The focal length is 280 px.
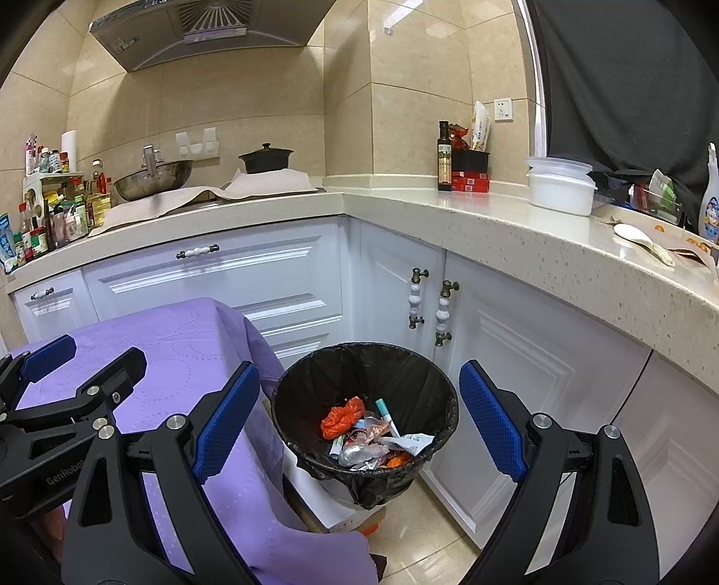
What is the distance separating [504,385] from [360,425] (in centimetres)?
27.0

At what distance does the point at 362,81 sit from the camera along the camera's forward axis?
2.422 ft

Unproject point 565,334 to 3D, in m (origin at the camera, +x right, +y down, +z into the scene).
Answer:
(0.231, 0.049, 0.249)

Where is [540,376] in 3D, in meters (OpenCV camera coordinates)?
(0.228, 0.110, 0.286)

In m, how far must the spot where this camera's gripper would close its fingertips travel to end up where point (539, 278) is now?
0.225

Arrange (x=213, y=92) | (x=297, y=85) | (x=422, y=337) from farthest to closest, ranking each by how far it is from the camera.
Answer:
(x=297, y=85) → (x=213, y=92) → (x=422, y=337)

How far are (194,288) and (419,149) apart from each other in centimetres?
82.4

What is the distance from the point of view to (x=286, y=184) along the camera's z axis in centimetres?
77.8

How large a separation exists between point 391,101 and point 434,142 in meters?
0.216

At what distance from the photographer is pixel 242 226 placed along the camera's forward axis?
645 mm

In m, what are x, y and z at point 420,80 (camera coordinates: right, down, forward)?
(0.206, -0.727, 0.744)

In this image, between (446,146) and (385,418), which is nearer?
(385,418)

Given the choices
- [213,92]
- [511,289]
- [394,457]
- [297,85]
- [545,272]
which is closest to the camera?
[545,272]

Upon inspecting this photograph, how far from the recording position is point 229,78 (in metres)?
0.865

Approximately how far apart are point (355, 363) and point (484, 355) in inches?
9.24

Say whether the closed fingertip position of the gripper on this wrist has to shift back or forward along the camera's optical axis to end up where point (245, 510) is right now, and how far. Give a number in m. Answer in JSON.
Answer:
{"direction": "forward", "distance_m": 0.029}

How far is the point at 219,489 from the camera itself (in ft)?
0.559

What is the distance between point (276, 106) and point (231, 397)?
4.296 ft

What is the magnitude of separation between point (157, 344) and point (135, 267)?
362 millimetres

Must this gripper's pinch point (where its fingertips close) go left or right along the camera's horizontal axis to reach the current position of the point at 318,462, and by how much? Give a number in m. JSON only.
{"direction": "left", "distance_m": 0.050}

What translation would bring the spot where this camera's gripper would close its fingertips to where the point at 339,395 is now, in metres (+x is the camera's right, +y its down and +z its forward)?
(-0.043, 0.167, 0.382)

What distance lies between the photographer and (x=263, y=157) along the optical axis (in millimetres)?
824

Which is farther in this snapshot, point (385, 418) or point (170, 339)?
point (385, 418)

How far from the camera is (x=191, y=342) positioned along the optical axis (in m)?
0.371

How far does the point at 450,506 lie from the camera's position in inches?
20.03

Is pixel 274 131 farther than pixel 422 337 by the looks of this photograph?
Yes

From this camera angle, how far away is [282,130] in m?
1.068
